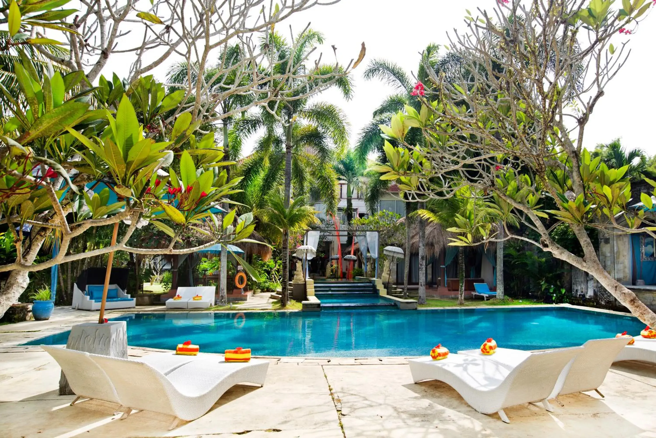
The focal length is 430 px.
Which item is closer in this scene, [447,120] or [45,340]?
[447,120]

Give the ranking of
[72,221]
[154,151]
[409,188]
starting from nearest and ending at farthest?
[154,151]
[409,188]
[72,221]

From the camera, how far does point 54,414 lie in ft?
12.8

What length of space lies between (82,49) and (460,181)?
140 inches

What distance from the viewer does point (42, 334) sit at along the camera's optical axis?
8.66 metres

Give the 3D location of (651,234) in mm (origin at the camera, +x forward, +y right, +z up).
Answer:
(2941, 2228, -105)

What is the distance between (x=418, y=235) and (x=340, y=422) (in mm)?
16169

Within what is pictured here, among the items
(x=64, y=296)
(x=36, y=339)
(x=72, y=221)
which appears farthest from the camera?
(x=64, y=296)

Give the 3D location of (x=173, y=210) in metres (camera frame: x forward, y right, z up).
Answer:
(2.52, -0.91, 0.05)

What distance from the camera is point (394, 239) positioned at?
21688 mm

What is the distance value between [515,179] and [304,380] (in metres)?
3.39

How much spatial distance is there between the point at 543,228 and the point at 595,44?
4.81 feet

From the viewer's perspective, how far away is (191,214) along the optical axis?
290cm

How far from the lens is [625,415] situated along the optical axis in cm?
404

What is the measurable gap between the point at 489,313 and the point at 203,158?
13.1 meters

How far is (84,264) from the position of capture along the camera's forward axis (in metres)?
15.5

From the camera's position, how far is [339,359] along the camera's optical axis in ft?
21.8

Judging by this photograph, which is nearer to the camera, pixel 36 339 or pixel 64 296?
pixel 36 339

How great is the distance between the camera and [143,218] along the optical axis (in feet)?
10.9

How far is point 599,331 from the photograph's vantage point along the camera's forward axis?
444 inches

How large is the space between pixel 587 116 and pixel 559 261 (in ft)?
51.8

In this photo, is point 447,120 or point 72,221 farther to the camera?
point 72,221

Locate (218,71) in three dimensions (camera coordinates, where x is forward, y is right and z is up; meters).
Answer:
(3.29, -0.84, 1.13)
